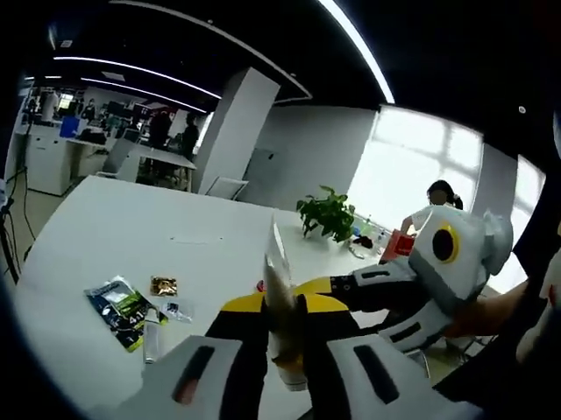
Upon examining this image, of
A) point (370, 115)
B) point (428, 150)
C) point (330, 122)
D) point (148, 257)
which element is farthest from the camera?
point (330, 122)

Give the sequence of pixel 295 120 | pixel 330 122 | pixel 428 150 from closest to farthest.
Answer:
1. pixel 428 150
2. pixel 330 122
3. pixel 295 120

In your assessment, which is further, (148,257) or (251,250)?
(251,250)

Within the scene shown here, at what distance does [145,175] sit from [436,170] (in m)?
5.050

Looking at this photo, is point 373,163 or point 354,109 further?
point 354,109

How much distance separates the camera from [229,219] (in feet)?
3.047

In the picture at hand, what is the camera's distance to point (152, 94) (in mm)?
3884

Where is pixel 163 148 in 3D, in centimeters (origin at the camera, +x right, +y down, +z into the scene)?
(-258.3, -130.3, 318.2)

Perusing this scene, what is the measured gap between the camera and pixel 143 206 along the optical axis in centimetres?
62.0

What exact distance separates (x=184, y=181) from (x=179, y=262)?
3.726 m

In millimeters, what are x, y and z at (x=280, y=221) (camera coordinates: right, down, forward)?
(-32, 85, 1271)

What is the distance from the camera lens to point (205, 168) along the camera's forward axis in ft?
8.877

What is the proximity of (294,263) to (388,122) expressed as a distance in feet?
8.848

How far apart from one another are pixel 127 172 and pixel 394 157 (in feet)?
11.315

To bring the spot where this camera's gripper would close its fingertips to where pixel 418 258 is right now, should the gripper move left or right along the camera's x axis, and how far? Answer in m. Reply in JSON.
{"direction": "right", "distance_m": 0.118}

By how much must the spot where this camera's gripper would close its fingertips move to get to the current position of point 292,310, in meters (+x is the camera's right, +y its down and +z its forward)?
(0.006, 0.001, -0.039)

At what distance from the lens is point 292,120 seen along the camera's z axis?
11.537ft

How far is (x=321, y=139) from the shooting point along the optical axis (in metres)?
3.021

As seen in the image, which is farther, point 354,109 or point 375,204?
point 354,109

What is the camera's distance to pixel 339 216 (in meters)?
1.043

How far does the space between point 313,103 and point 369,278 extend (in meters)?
3.815

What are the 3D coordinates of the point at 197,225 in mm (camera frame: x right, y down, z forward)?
(-361, 66, 708)

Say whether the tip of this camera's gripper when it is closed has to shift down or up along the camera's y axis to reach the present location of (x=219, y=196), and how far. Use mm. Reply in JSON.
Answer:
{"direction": "up", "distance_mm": 156}

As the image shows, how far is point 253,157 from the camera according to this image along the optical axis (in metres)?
4.041

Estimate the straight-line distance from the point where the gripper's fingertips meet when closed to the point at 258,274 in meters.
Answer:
0.466

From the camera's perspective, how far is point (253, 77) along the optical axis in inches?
98.70

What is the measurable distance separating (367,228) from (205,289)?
1.743 meters
